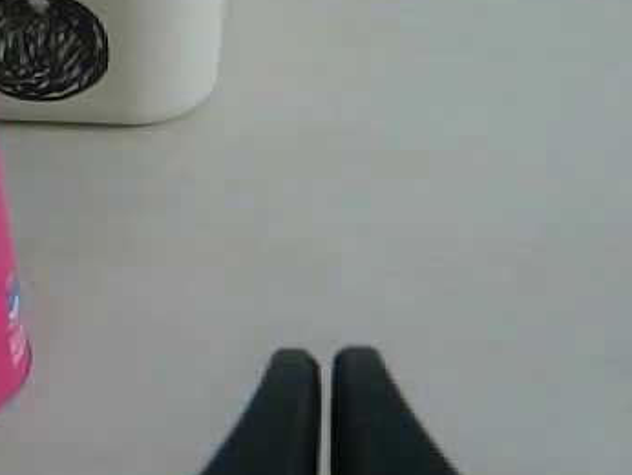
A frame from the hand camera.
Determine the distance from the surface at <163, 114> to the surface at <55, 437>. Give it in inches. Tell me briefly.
The distance is about 7.9 inches.

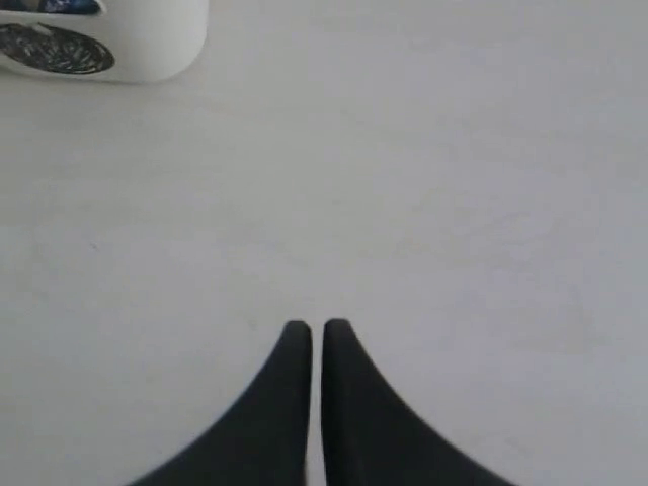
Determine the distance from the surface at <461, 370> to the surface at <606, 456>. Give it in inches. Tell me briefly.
The distance is about 4.5 inches.

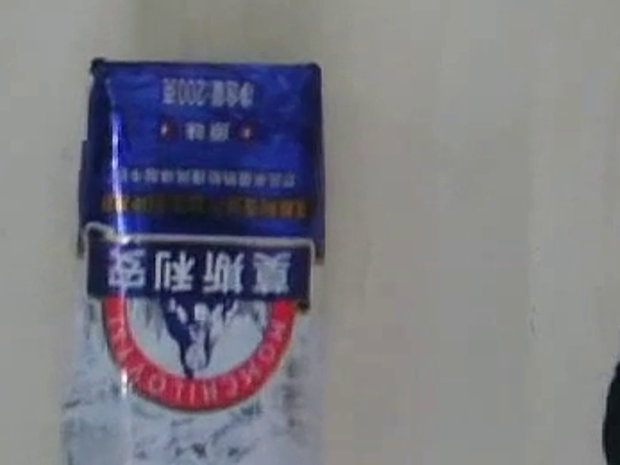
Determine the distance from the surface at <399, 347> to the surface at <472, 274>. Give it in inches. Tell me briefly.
The distance is about 1.0 inches.

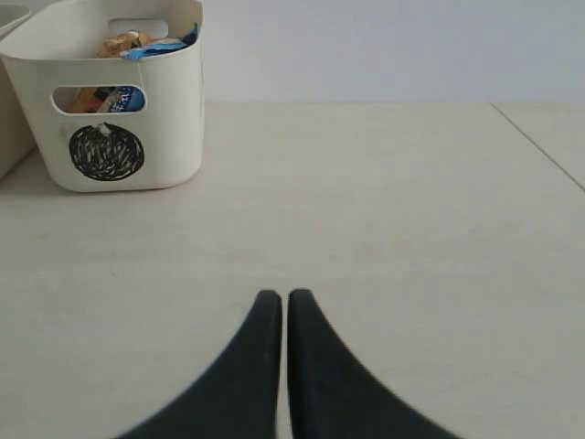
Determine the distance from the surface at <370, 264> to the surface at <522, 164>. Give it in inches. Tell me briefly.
The distance is about 10.5 inches.

